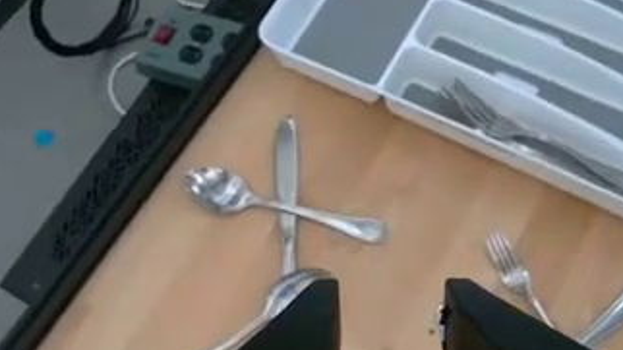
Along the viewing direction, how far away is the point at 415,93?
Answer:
~58.0cm
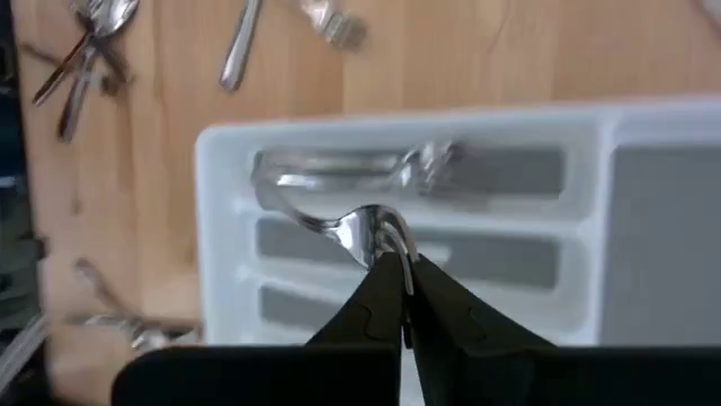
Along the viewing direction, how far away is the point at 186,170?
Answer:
~34.2cm
